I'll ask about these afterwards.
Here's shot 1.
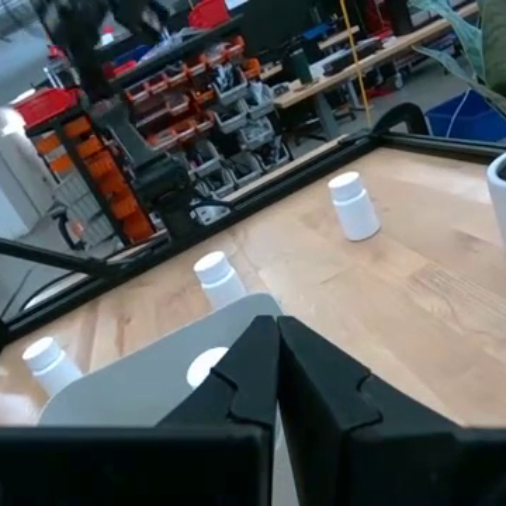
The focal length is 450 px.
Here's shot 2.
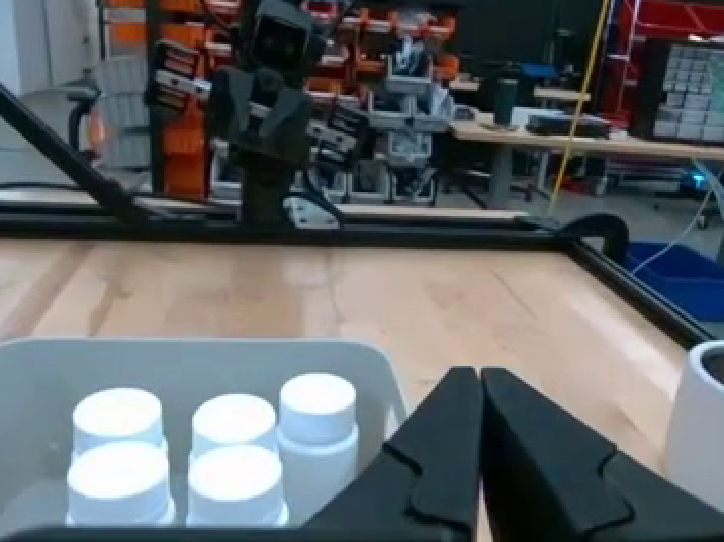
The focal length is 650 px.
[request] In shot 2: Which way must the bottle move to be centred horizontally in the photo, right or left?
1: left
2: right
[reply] 2
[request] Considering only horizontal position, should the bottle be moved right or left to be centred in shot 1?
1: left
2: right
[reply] 1
